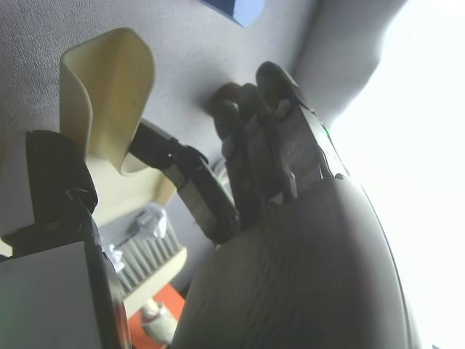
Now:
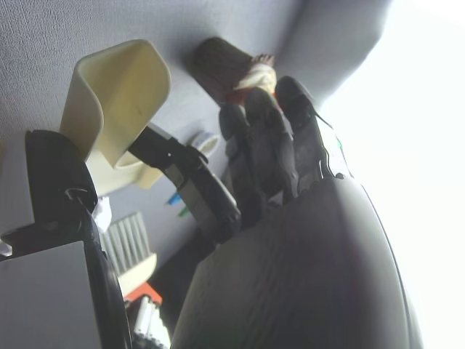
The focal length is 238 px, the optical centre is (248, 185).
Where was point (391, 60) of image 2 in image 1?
[396, 77]
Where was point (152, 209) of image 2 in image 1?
[182, 230]
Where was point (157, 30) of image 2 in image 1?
[181, 88]
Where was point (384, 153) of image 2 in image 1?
[400, 164]
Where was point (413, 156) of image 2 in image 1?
[429, 165]
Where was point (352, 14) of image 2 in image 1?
[352, 43]
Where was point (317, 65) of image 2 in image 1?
[324, 89]
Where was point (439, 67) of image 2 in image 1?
[444, 80]
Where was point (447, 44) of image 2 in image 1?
[448, 59]
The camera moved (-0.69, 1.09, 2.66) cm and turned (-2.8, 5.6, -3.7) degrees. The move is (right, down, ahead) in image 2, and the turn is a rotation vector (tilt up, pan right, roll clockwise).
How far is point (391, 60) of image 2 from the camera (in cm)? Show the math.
Same point in image 1: (396, 77)
Lens distortion: small
Without the rotation = (396, 77) rotated by (2.8, -5.6, 3.7) degrees = (375, 78)
Shift in y = 78 - 60 = 18 px
Pixels from centre = 78 - 185 = -107 px
Depth = (focal length · move down - pixels from centre · move ahead) / shift = (238 · 1.09 - (-107) · 2.66) / 18 = (259.42 - (-284.62)) / 18 = 544.04 / 18 = 30.2 cm
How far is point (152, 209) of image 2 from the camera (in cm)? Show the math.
Same point in image 1: (182, 230)
Lens distortion: small
Without the rotation = (182, 230) rotated by (2.8, -5.6, 3.7) degrees = (154, 214)
Shift in y = 214 - 209 = 5 px, too small to triangulate
Estimated depth ≈ 37.8 cm
